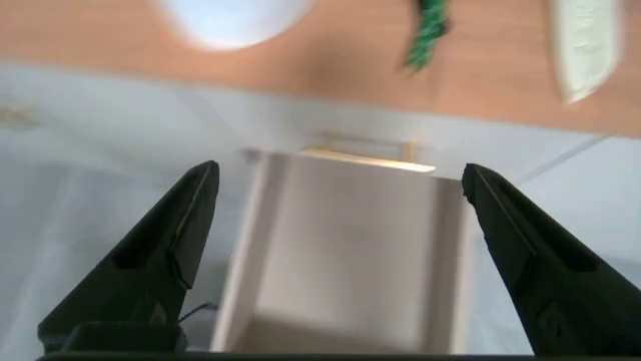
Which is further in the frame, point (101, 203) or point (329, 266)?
point (101, 203)

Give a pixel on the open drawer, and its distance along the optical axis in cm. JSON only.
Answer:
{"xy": [351, 251], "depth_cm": 61.2}

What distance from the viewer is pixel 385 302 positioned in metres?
0.59

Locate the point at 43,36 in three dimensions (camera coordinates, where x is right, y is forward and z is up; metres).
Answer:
(-0.267, 0.315, 0.139)

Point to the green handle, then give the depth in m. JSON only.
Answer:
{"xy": [429, 36], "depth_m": 0.261}

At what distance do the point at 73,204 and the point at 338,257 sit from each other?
100.5cm

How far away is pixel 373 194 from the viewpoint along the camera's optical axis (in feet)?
2.06

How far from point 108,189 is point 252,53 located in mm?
1051

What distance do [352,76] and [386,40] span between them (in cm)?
4.4

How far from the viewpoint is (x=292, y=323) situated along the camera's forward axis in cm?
60.6

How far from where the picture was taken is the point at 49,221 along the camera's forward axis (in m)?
1.07

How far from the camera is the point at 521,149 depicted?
0.33 metres

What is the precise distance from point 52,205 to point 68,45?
1.01m

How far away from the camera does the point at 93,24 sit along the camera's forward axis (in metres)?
0.31

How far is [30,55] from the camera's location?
0.31 metres

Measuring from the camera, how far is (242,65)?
0.28 metres

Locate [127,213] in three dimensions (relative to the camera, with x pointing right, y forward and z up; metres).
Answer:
(-0.630, 1.073, -0.108)

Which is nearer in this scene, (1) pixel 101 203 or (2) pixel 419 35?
(2) pixel 419 35

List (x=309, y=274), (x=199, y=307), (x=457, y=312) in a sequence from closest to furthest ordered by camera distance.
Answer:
(x=457, y=312), (x=309, y=274), (x=199, y=307)
